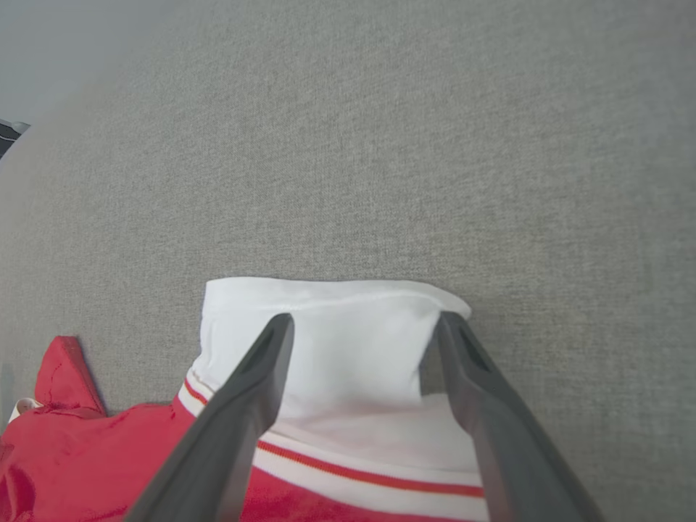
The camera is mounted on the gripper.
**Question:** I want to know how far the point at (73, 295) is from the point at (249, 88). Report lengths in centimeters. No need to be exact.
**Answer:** Approximately 20 cm

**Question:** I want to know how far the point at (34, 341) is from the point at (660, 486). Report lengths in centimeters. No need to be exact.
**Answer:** Approximately 40 cm

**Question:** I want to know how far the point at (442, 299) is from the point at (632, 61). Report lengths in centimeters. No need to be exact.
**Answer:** Approximately 10 cm

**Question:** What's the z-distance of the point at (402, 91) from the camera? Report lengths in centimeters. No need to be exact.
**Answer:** Approximately 15 cm

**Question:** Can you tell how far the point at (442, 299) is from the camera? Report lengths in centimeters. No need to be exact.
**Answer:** Approximately 12 cm

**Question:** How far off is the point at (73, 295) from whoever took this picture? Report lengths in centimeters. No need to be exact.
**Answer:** Approximately 27 cm

